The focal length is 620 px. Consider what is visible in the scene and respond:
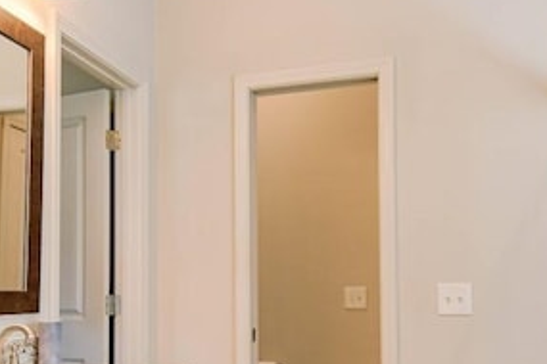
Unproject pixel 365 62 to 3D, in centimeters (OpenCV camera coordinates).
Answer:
(36, -47, 260)

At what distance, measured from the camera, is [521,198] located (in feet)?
7.80

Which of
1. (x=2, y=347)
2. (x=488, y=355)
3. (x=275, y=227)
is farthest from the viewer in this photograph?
(x=275, y=227)

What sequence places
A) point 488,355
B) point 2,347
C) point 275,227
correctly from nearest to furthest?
point 2,347 → point 488,355 → point 275,227

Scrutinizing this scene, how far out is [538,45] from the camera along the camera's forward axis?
247 cm

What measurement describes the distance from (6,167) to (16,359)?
564mm

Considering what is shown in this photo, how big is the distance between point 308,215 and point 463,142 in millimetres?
1257

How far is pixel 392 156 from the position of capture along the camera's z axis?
2.49 meters

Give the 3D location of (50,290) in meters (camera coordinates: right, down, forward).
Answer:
(-0.73, 0.36, 1.94)

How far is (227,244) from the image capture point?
8.54 ft

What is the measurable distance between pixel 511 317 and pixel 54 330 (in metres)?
1.63

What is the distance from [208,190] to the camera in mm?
2667

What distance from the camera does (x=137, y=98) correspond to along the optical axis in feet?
8.81

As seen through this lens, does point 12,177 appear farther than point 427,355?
No

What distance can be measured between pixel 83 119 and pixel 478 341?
6.01ft

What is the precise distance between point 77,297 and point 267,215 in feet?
4.57

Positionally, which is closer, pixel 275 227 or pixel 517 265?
pixel 517 265

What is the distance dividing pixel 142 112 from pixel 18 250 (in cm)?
104

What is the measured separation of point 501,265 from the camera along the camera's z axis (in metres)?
2.35

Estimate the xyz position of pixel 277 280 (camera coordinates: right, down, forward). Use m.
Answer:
(0.02, 0.58, 3.55)

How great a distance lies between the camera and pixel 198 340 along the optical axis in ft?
8.41

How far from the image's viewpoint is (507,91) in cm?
246

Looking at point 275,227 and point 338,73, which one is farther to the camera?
point 275,227
